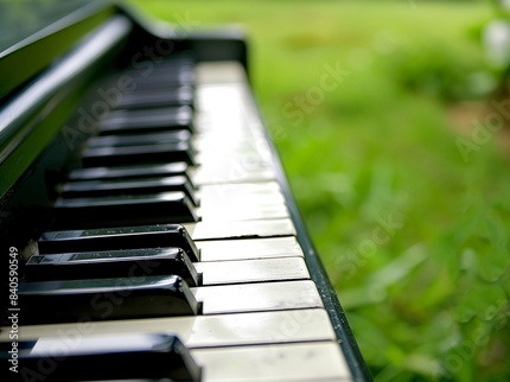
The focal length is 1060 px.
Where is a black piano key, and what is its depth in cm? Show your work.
Location: (104, 299)
Edges: (19, 301), (192, 297)
Apparent size = √((192 - 19)² + (301 - 297)²) = 173 px
Real size ≈ 8.0 cm
Distance = focal length × real size / apparent size = 1060 × 8.0 / 173 = 49.0 cm
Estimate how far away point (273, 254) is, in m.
0.537
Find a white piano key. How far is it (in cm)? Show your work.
Location: (257, 297)
Edges: (196, 298), (318, 294)
Apparent size = √((318 - 196)² + (298 - 294)²) = 122 px
Real size ≈ 5.8 cm
Distance = focal length × real size / apparent size = 1060 × 5.8 / 122 = 50.4 cm
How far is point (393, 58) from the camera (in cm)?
162.1
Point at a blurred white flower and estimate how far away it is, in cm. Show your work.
Location: (499, 43)
Edges: (499, 19), (501, 69)
Apparent size = √((501 - 499)² + (69 - 19)²) = 50 px
Real size ≈ 6.4 cm
Distance = focal length × real size / apparent size = 1060 × 6.4 / 50 = 135.7 cm
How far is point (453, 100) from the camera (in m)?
1.593
